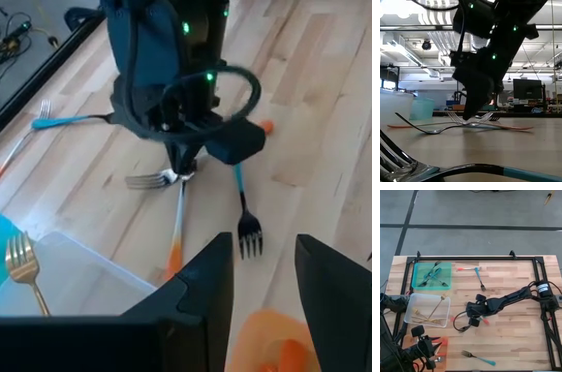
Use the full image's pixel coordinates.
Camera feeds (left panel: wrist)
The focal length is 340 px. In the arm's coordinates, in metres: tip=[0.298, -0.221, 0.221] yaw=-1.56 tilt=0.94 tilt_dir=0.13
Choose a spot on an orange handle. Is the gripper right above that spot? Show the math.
Orange handle: at (175, 258)
Where the gripper would land: (287, 348)
Offset right in the image ≈ -0.117 m
Offset up in the image ≈ 0.096 m
Image right, in the arm's axes = (cos(yaw), sin(yaw)) = (cos(-1.56), sin(-1.56)) = (0.011, -1.000)
Image up, in the arm's axes = (-sin(yaw), cos(yaw)) = (1.000, 0.011)
Move = offset right × image right + offset up × image up = -0.117 × (0.011, -1.000) + 0.096 × (1.000, 0.011) = (0.095, 0.118) m
Goal = tip + move = (0.298, -0.221) + (0.095, 0.118) = (0.393, -0.103) m
Length of the move = √(0.095² + 0.118²) = 0.151 m
Lined up (within 0.02 m)? 0.151 ≥ 0.02, so no
